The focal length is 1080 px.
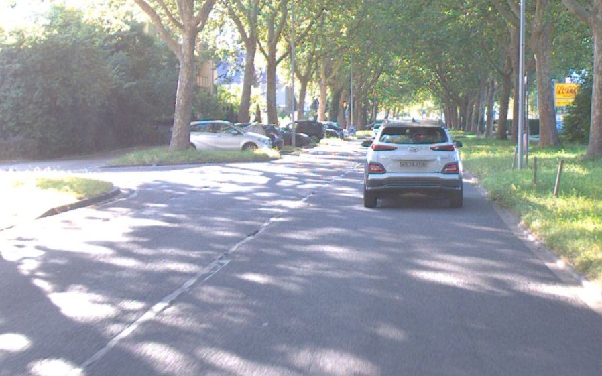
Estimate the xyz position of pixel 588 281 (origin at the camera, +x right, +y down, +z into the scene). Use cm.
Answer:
(276, 86, 1025)

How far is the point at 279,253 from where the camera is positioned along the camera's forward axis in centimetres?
1250

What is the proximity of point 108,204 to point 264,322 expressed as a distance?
12282mm

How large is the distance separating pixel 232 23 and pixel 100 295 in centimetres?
5722

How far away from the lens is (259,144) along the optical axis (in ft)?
158

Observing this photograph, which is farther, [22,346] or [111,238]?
[111,238]

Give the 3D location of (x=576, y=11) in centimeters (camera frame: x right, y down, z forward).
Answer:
(880, -538, 3382)

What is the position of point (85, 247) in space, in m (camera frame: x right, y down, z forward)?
(-2.60, 0.68, 13.55)

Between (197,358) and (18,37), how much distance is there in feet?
126

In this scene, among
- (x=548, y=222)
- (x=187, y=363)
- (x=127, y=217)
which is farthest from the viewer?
(x=127, y=217)

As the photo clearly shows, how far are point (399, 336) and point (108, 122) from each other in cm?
4765

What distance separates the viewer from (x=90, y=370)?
6769 mm

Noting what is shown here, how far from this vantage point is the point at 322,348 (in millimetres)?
7262

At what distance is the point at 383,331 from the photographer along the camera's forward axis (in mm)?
7882

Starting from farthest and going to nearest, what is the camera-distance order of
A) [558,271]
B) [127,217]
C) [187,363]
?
1. [127,217]
2. [558,271]
3. [187,363]

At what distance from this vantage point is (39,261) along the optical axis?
1214 cm

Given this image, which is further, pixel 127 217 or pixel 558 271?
pixel 127 217

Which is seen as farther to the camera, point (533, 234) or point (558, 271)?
point (533, 234)

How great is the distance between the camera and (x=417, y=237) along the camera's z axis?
14.1 meters

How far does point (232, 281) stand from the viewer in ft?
34.1

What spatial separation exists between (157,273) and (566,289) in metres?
4.05

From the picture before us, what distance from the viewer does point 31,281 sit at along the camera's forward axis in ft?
34.9

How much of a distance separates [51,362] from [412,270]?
4789mm
